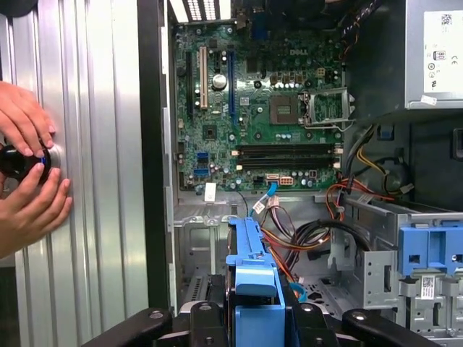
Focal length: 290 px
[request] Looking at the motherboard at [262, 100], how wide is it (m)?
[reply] about 0.25 meters
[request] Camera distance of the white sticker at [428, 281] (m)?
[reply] about 0.29 meters
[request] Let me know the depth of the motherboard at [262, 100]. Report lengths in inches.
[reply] about 17 inches
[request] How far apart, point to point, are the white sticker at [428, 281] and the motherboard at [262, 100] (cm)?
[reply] about 30 centimeters
